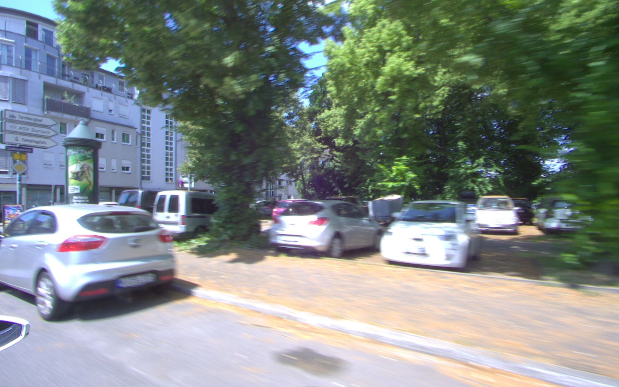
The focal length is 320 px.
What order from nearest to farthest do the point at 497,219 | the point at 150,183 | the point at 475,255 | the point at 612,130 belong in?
the point at 612,130, the point at 475,255, the point at 497,219, the point at 150,183

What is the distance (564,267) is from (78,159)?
19.7 meters

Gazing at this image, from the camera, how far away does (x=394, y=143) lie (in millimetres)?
19781

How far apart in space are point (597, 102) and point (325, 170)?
3560 cm

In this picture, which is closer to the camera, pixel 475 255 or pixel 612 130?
pixel 612 130

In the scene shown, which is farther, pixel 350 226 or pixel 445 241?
pixel 350 226

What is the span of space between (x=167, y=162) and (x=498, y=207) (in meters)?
34.4

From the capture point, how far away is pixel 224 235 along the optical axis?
30.1ft

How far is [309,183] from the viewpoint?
4146 cm

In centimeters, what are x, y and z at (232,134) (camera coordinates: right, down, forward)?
(-240, -195, 989)

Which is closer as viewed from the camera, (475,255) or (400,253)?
(400,253)

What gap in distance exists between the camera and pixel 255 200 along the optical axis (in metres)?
9.86

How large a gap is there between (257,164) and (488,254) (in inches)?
293

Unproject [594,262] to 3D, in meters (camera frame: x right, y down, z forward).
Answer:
(4.94, 1.05, 5.49)

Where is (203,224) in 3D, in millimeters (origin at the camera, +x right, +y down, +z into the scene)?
(-3448, 778, 10297)

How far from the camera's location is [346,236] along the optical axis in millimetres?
8015

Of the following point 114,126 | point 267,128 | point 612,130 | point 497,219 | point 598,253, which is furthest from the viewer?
point 114,126

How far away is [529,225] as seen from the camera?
17.7m

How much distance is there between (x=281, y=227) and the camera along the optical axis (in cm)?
783

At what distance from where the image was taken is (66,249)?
13.1 feet

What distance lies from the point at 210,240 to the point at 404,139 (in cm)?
1355

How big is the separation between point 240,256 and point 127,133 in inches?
1230

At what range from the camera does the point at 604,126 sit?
491cm
